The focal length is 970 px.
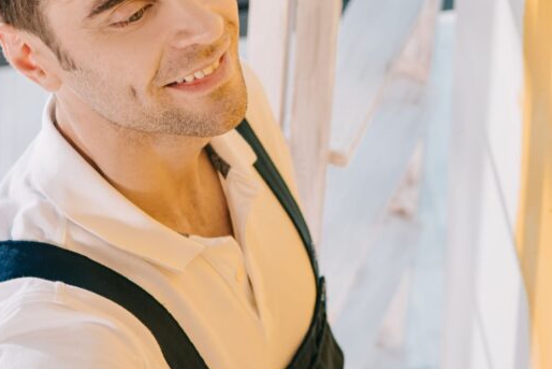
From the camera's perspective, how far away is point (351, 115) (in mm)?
1489

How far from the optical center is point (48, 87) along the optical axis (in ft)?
3.59

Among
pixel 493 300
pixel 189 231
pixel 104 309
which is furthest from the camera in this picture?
pixel 493 300

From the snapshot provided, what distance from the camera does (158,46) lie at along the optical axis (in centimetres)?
101

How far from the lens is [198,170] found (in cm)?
120

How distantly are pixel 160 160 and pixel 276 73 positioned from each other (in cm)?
31

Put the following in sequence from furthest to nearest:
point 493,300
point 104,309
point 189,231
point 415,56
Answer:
point 415,56
point 493,300
point 189,231
point 104,309

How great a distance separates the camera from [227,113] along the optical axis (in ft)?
3.43

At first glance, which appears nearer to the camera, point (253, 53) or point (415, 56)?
point (253, 53)

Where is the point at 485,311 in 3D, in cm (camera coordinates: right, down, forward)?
(31, 19, 143)

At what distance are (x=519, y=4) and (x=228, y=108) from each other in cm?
38

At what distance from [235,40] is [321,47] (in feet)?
0.80

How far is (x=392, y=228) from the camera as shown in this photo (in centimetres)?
203

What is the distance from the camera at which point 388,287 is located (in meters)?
1.97

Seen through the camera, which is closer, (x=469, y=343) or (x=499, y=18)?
(x=499, y=18)

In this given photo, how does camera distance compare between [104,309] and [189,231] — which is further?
[189,231]

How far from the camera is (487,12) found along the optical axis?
1293mm

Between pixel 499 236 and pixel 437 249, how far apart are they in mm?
1407

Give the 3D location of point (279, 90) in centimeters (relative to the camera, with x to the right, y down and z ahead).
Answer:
(1, -13, 139)

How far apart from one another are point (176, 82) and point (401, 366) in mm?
1296

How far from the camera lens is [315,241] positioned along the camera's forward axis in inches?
60.8

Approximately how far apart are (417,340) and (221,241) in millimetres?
1683

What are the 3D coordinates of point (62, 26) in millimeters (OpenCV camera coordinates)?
(-213, -159, 1001)
